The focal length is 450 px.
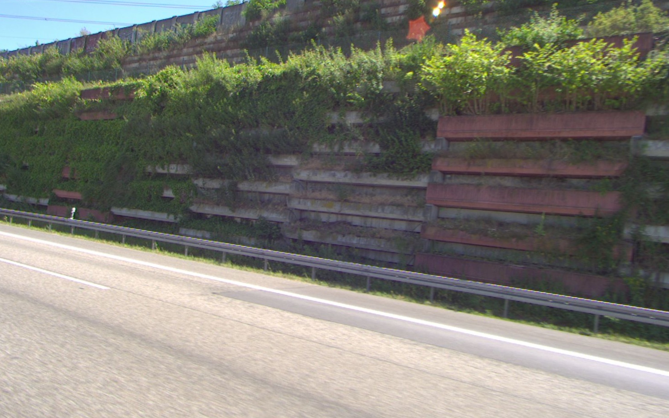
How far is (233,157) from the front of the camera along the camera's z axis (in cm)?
2041

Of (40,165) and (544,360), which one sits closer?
(544,360)

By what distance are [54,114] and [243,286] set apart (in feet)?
85.3

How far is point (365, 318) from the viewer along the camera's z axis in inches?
349

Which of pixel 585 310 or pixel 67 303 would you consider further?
pixel 585 310

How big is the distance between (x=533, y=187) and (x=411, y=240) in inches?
169

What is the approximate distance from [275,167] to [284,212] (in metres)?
2.11

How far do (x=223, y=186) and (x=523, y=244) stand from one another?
13.0 meters

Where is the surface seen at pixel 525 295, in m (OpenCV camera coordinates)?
(4.86, 2.13, 11.69)

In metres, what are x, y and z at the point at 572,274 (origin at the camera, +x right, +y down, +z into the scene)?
(7.19, 1.93, 14.06)

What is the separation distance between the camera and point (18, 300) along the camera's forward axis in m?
6.38

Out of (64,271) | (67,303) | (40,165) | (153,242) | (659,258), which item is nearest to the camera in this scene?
(67,303)

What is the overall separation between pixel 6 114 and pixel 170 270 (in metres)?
29.2

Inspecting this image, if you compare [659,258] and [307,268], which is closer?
[659,258]

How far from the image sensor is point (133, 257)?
15022 mm

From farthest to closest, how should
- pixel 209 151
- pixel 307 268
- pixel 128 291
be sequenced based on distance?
pixel 209 151 > pixel 307 268 > pixel 128 291

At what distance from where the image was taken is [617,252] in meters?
13.8

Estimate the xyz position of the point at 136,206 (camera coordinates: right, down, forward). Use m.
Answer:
(-10.66, -0.11, 23.43)

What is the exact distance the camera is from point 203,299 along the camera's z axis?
863cm

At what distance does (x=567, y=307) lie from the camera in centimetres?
1122

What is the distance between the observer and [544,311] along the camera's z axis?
13.4 metres

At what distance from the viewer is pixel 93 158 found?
26.3 m

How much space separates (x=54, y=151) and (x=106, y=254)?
18432 millimetres
